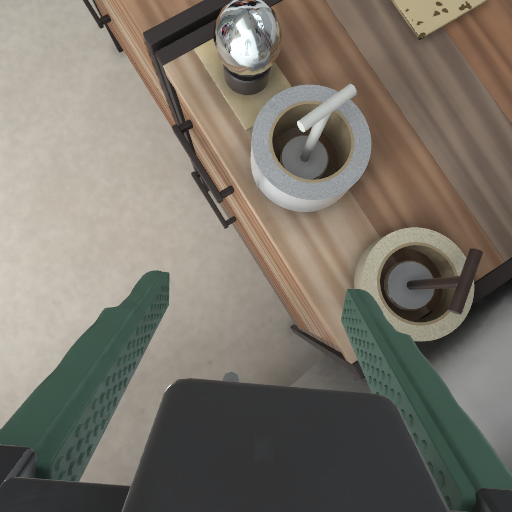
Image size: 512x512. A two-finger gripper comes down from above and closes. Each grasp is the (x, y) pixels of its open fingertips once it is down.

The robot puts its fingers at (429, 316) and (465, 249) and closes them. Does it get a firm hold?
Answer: Yes

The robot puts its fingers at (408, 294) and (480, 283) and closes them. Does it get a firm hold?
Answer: Yes

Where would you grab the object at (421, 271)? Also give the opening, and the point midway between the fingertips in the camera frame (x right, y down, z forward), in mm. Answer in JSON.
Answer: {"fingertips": [[441, 240], [453, 326]], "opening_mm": 73, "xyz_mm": [162, 23, 308]}

